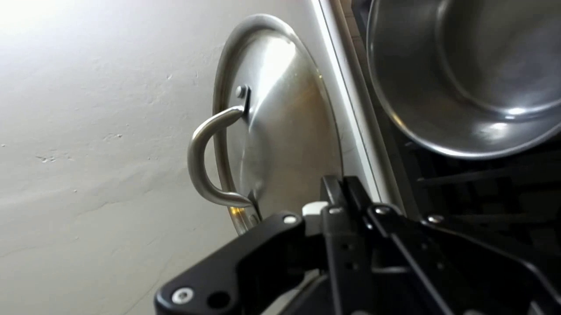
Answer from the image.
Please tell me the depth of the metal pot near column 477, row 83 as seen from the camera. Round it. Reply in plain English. The metal pot near column 477, row 83 sits 0.33 m from the camera.
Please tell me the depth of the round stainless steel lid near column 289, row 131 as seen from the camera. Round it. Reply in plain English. The round stainless steel lid near column 289, row 131 sits 0.21 m from the camera.
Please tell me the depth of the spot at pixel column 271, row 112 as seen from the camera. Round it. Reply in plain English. The spot at pixel column 271, row 112 sits 0.22 m from the camera.
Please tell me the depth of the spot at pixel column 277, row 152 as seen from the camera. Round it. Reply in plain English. The spot at pixel column 277, row 152 sits 0.22 m from the camera.
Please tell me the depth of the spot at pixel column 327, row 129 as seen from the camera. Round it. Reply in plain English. The spot at pixel column 327, row 129 sits 0.18 m from the camera.
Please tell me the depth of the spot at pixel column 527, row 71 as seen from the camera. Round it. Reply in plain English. The spot at pixel column 527, row 71 sits 0.30 m from the camera.
